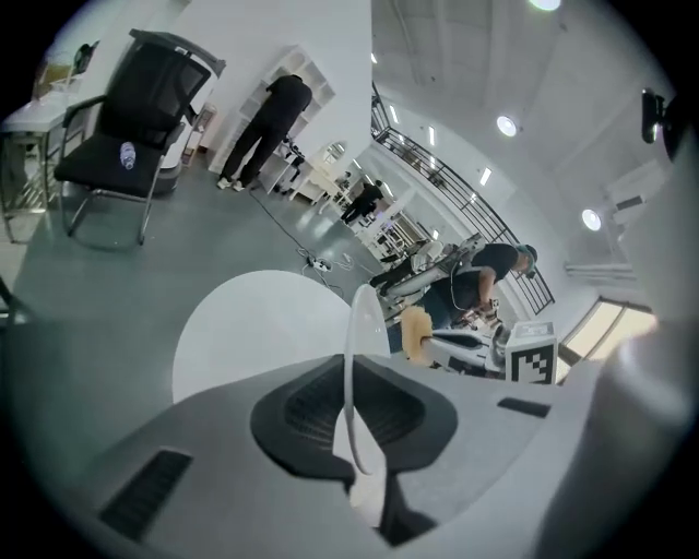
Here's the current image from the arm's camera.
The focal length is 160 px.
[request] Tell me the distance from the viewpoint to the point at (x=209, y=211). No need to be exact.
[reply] 4 feet.
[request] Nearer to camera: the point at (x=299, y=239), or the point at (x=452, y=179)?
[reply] The point at (x=299, y=239).
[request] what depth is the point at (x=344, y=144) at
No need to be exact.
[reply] 10 feet.
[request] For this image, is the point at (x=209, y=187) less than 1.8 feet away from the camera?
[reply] No.
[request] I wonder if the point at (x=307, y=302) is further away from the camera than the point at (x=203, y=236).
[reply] No.
